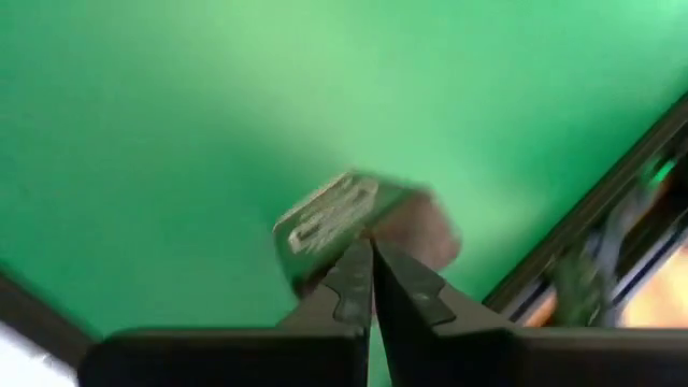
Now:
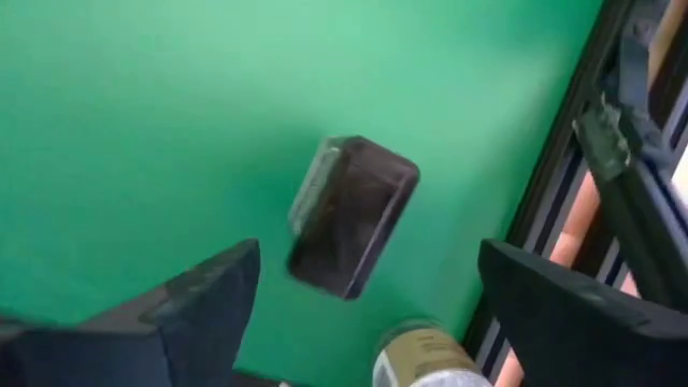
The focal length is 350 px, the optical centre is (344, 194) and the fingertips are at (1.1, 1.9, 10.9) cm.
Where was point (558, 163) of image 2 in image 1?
[532, 280]
